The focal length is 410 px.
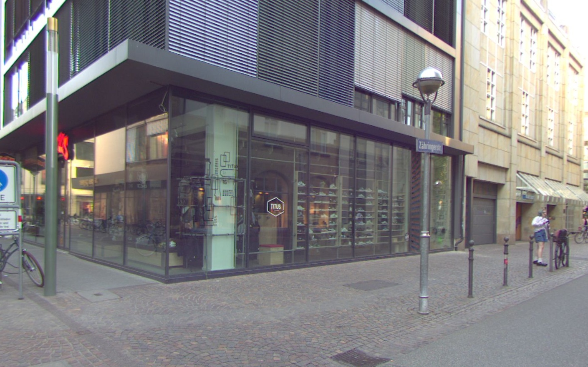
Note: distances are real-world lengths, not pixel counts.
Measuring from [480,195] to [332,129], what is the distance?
1256 cm

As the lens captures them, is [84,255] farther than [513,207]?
No

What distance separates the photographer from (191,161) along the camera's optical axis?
19.9 metres

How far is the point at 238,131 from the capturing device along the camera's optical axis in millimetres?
9392

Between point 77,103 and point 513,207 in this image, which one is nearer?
point 77,103

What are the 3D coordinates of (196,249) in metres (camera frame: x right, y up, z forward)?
(-2.16, -1.40, 8.89)

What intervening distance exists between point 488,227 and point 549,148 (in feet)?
33.0

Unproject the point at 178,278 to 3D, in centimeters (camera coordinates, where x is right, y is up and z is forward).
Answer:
(-235, -184, 814)

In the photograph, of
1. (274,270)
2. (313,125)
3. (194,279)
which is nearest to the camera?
(194,279)

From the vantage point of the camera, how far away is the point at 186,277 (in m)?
8.20

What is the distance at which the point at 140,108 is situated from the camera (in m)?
10.4

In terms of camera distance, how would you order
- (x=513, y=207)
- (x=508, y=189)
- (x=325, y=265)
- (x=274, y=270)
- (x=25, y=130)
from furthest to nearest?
(x=513, y=207), (x=508, y=189), (x=25, y=130), (x=325, y=265), (x=274, y=270)

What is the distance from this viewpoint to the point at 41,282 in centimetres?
649

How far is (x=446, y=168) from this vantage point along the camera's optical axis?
695 inches

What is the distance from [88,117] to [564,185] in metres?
31.4

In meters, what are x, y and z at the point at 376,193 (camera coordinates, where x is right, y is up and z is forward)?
(2.69, -0.33, 13.68)

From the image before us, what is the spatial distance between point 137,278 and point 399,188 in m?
10.1

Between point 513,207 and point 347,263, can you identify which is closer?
point 347,263

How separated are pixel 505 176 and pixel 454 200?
686 centimetres

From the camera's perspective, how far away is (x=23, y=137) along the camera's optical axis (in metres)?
14.9

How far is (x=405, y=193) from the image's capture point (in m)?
14.9

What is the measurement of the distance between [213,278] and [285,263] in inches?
96.7

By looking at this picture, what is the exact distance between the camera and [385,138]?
1412 centimetres
